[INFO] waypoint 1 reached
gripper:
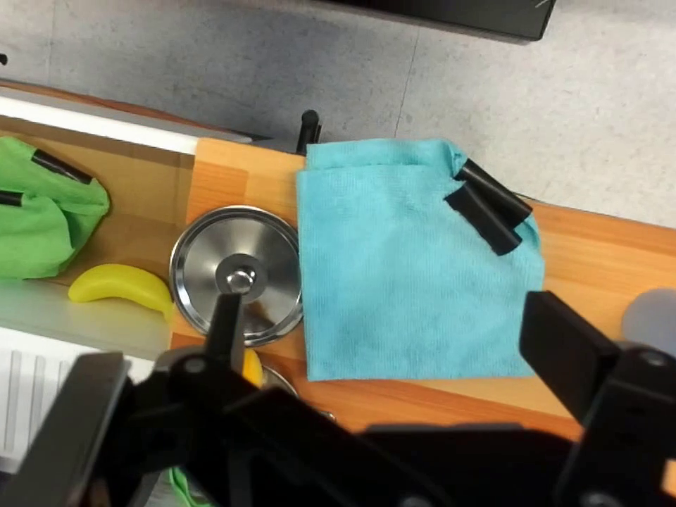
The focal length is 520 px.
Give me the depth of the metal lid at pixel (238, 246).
About 351mm from the camera.
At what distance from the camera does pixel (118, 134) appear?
Close to 377mm.
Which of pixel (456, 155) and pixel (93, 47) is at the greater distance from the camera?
Farther: pixel (93, 47)
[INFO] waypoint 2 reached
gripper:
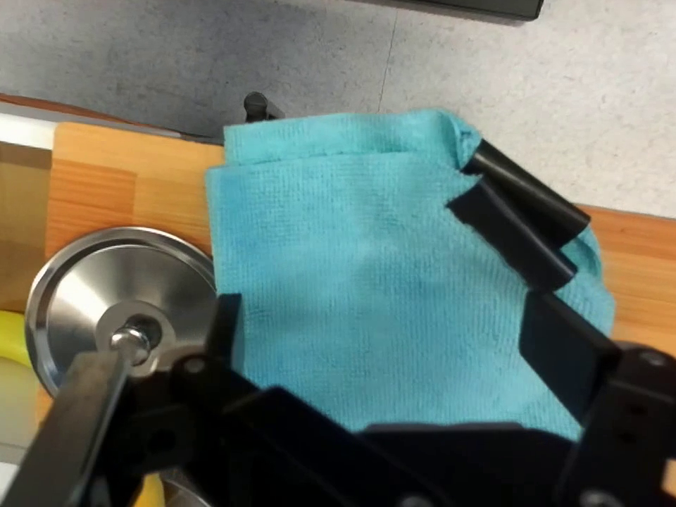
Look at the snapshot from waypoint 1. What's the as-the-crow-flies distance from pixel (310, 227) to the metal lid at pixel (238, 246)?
The distance is about 52mm.
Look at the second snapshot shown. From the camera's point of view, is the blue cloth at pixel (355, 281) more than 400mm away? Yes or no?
No
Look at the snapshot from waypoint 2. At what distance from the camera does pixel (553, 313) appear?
Around 147mm.
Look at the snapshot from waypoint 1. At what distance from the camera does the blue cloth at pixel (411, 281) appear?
349mm or so.
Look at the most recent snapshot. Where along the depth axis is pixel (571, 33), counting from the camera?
It's about 791mm away.
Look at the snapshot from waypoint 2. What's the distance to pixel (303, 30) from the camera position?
Maybe 789mm.
